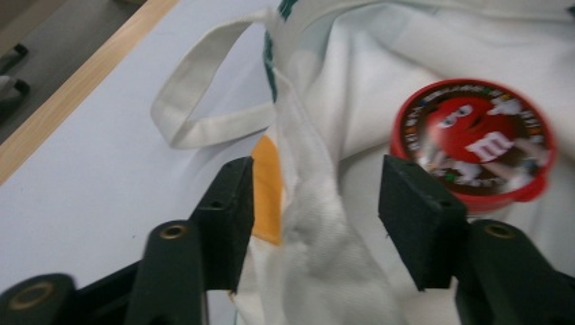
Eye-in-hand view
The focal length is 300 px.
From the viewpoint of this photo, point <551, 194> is 0.173 meters away.
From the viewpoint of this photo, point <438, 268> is 0.074 meters away.
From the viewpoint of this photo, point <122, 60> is 0.359 meters away.
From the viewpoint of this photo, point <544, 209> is 0.171 meters away.
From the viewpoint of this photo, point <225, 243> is 0.074 meters away.
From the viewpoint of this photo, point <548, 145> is 0.121 meters away.
